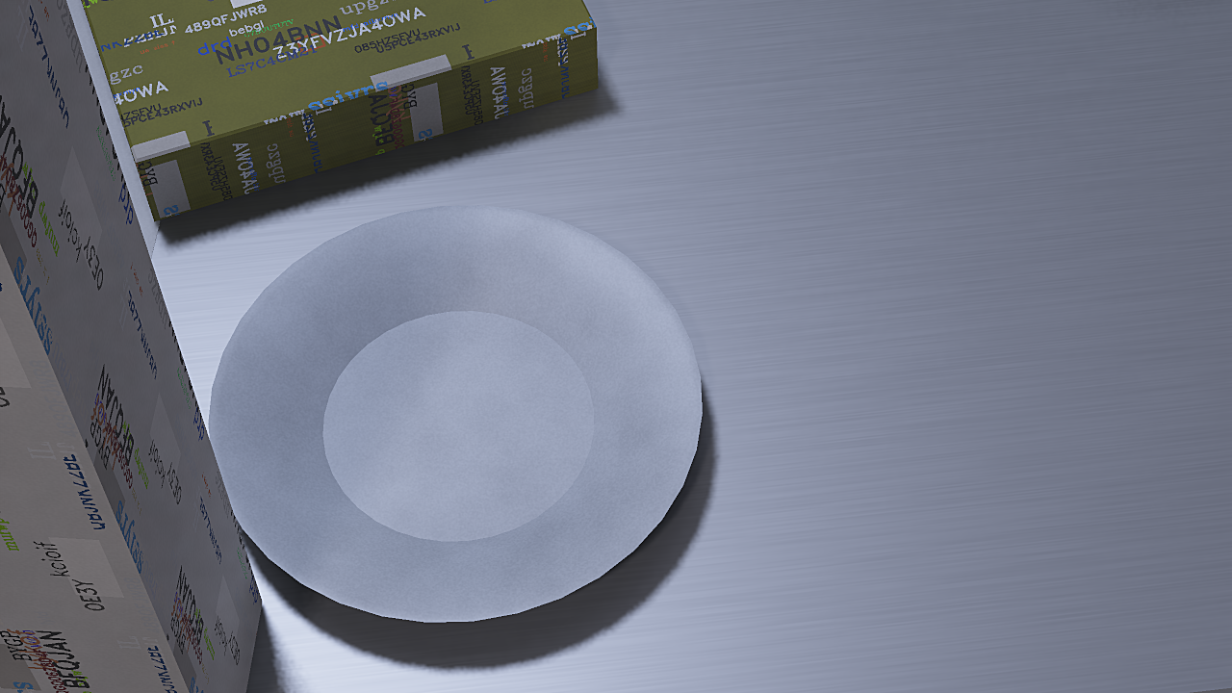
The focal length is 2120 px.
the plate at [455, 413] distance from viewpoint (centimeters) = 64.3
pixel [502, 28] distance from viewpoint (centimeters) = 69.2
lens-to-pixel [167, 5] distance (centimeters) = 69.9
